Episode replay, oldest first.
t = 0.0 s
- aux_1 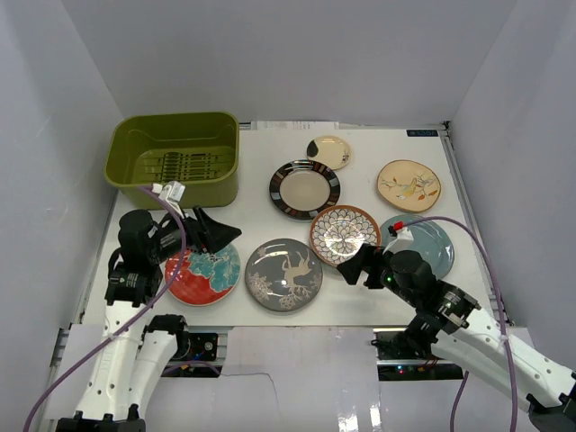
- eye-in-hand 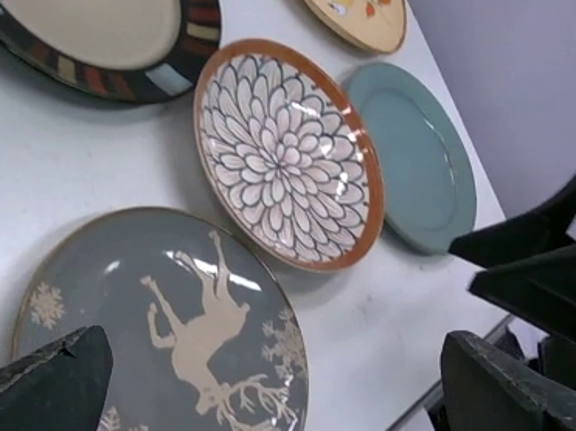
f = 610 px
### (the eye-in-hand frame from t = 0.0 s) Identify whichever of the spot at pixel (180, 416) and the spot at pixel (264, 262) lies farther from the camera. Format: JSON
{"estimate": "spot at pixel (264, 262)"}

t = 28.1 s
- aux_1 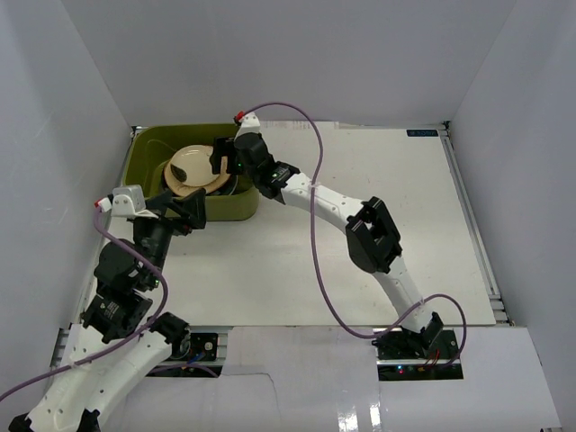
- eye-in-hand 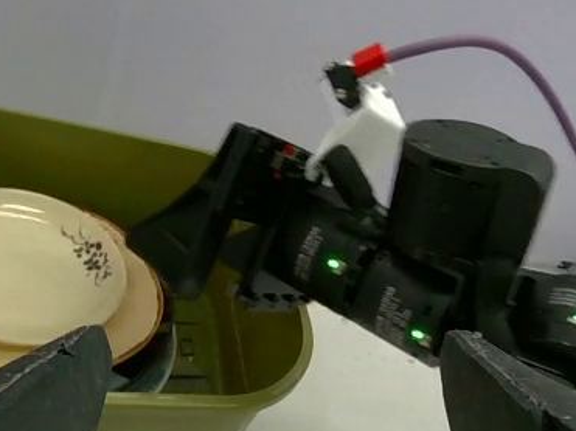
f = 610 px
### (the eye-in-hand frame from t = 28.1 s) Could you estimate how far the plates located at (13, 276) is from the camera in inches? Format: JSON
{"estimate_in": 17.8}

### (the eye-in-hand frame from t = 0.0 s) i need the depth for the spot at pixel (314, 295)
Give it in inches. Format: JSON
{"estimate_in": 20.2}

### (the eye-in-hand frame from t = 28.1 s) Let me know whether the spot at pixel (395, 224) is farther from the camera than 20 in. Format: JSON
{"estimate": false}

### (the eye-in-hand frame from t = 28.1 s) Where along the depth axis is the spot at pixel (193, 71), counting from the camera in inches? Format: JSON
{"estimate_in": 28.2}

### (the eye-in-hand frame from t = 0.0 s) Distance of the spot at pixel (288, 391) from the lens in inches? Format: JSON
{"estimate_in": 17.2}

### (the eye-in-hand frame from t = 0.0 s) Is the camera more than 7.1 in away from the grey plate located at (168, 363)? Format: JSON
{"estimate": true}

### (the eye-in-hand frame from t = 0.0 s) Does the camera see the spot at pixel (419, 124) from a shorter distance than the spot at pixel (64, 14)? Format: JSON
{"estimate": false}

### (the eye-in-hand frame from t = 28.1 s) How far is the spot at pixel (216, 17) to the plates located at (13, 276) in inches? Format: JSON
{"estimate_in": 14.5}

